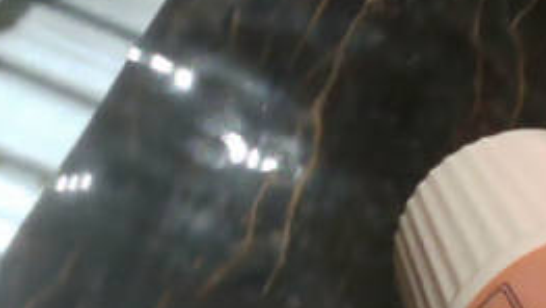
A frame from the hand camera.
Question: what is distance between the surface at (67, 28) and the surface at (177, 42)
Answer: The straight-line distance between the surface at (67, 28) and the surface at (177, 42) is 50 mm.

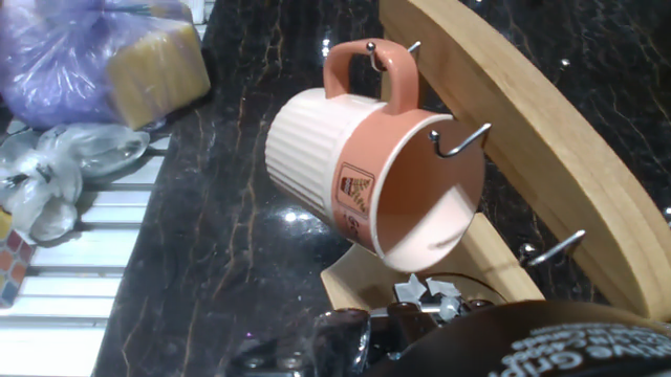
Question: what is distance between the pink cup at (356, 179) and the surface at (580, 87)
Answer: The straight-line distance between the pink cup at (356, 179) and the surface at (580, 87) is 402 mm.

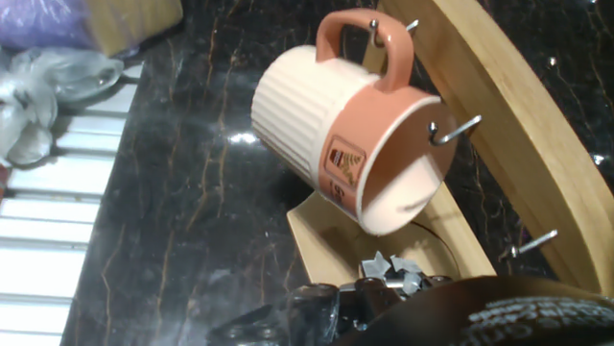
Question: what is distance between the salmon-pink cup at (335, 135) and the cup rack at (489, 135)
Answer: The straight-line distance between the salmon-pink cup at (335, 135) and the cup rack at (489, 135) is 75 mm.

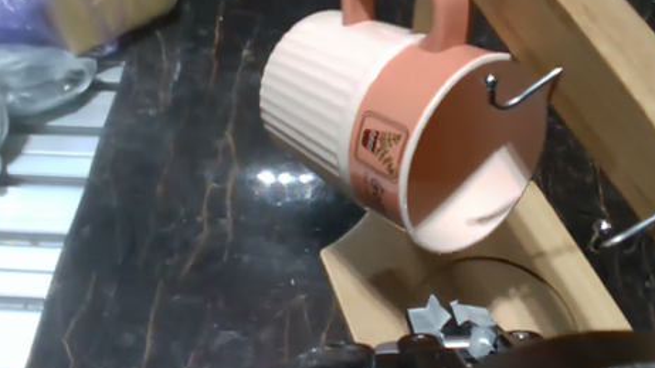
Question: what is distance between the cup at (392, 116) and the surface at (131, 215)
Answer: The straight-line distance between the cup at (392, 116) and the surface at (131, 215) is 241 mm.

